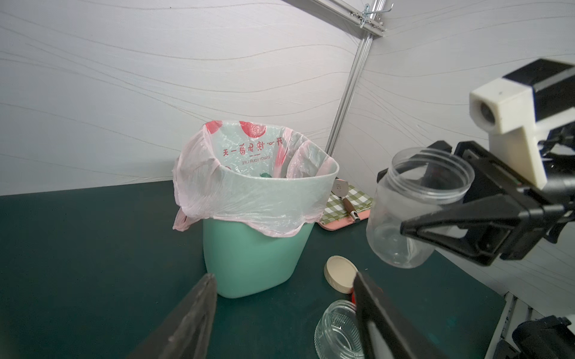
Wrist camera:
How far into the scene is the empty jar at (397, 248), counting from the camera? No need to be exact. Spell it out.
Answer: Two hundred three millimetres
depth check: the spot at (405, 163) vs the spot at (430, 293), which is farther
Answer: The spot at (430, 293)
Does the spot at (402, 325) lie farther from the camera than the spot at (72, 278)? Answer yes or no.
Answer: No
